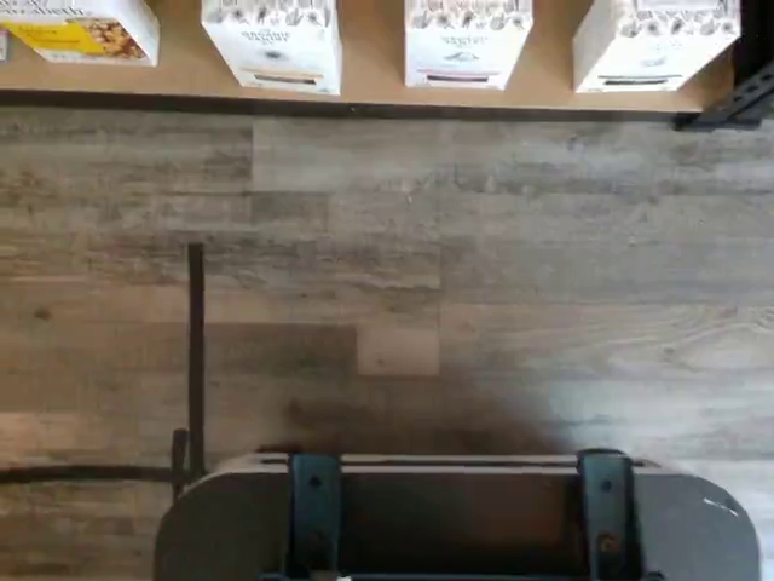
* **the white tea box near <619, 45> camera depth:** 72.6 centimeters
